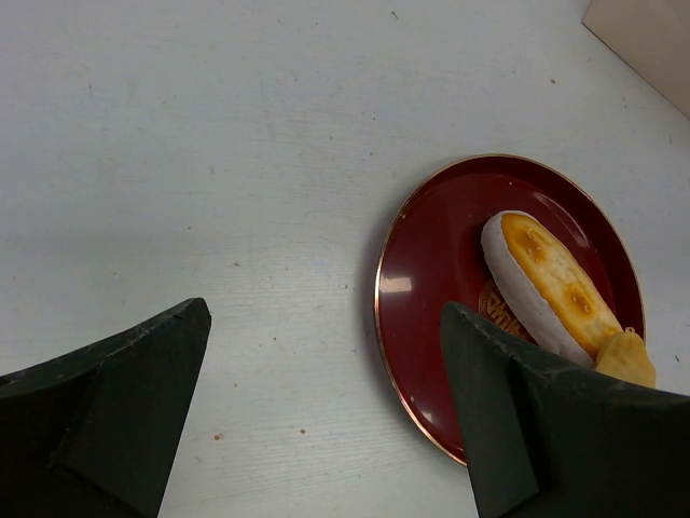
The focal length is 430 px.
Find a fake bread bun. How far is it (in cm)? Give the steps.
Location: (552, 296)
Endpoints: (491, 218), (596, 353)
Apparent span = sqrt((596 - 491)^2 + (353 - 218)^2) = 171 px
Real span: about 15.2 cm
Distance from the camera = focal length * real span / apparent span = 430 * 15.2 / 171 = 38.2 cm
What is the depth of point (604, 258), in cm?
45.7
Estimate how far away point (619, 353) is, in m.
0.355
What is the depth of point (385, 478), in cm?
35.1
